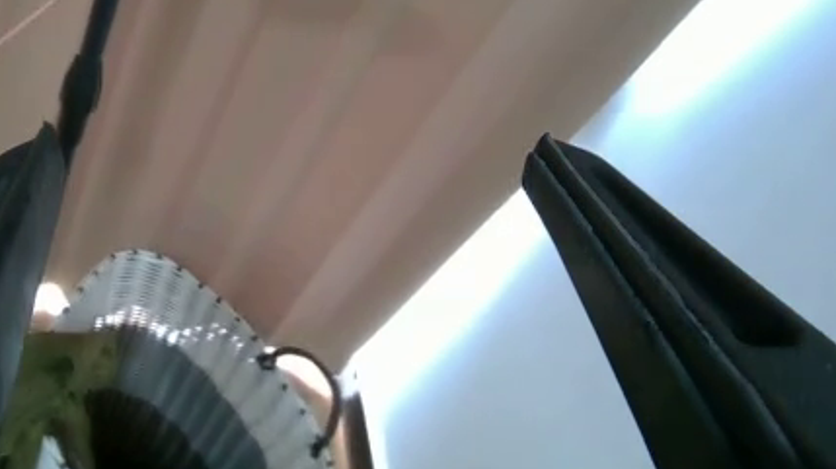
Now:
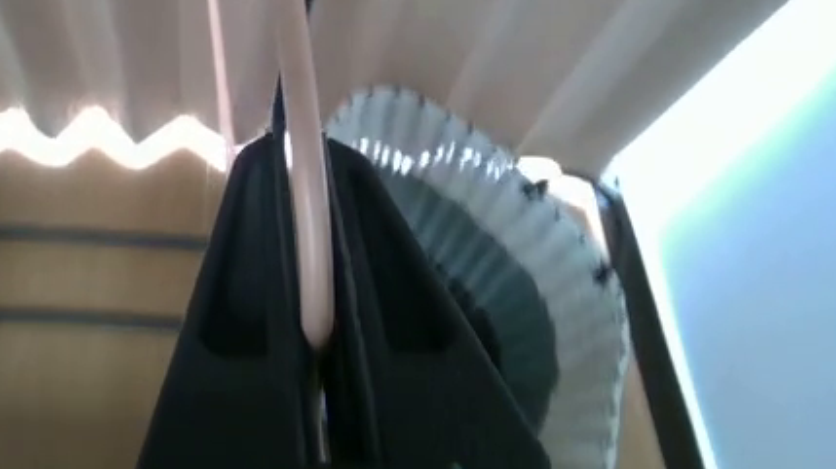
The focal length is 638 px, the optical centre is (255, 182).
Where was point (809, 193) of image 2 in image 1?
[490, 393]
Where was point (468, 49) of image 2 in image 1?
[237, 236]
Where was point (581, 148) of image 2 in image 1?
[327, 343]
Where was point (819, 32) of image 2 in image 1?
[495, 260]
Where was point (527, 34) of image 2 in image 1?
[287, 229]
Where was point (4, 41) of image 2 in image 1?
out of view
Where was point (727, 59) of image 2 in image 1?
[438, 274]
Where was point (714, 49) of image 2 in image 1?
[427, 265]
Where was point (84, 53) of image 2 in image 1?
out of view
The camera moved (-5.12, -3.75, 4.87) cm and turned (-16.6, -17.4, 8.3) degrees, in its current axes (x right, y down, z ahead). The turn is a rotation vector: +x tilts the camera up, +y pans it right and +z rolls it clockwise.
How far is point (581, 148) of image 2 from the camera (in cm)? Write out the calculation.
In image 1: (327, 343)
Lens distortion: small
With the camera's turn undone = (327, 343) rotated by (16.6, 17.4, -8.3) degrees = (543, 132)
Disparity in x = 543 − 581 = -38 px
Pixels from centre = 543 − 255 = 288 px
Depth = (focal length × move right − pixels from centre × move ahead) ÷ disparity = (638 × (-5.12) − 288 × 4.87) ÷ (-38) = (-3266.56 − 1402.56) ÷ (-38) = -4669.12 ÷ (-38) = 122.9 cm
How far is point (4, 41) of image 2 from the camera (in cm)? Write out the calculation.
In image 1: out of view, so can't triangulate
Depth ≈ 101.8 cm
